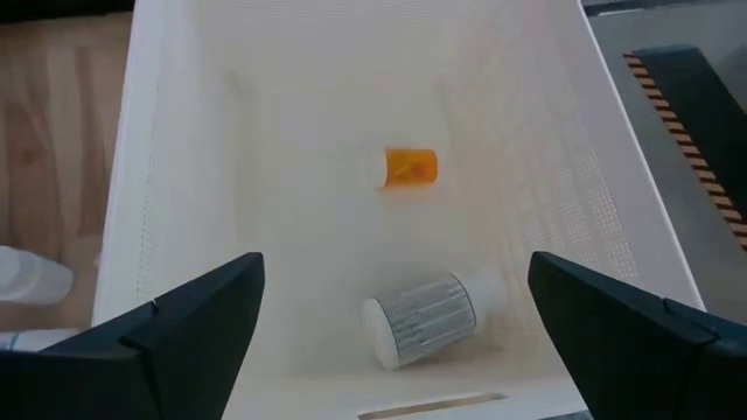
**Question:** From where this photo was taken, how far away is the white bottle? In inches, please.
**Answer:** Roughly 12.5 inches

**Question:** Grasp planning: width of the orange vial? In inches, please.
**Answer:** Roughly 1.6 inches

**Question:** What would a ruler say the orange vial is, lengthwise? In inches, please.
**Answer:** Roughly 2.3 inches

